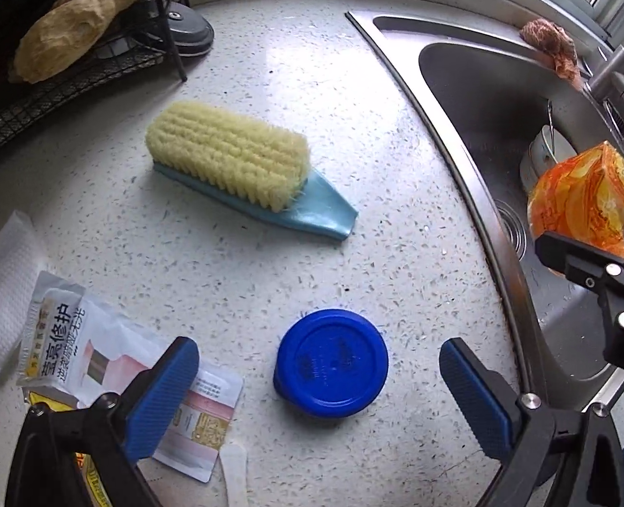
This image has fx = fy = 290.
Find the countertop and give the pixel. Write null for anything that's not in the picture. 263,266
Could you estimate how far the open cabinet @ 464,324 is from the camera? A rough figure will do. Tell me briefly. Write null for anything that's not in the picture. null
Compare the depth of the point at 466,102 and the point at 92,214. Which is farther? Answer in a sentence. Ranking the point at 466,102 and the point at 92,214 by depth, the farther comes out as the point at 466,102.
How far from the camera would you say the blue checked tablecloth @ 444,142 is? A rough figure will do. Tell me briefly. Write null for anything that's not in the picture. null
